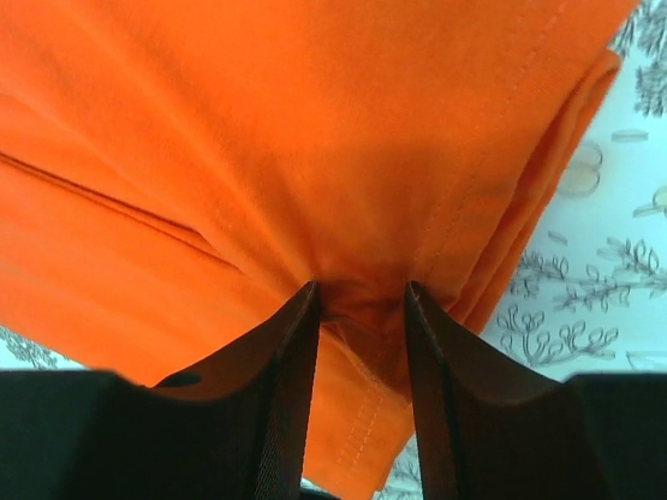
Q1. Could you tell me how far to the left or right the orange t-shirt at x=227, y=123 is from the fingers? Measure in cm.
A1. Left by 4.0 centimeters.

Q2. How far away from the viewer does the orange t-shirt at x=227, y=123 sit? Measure in cm.
A2. 14.1 centimeters.

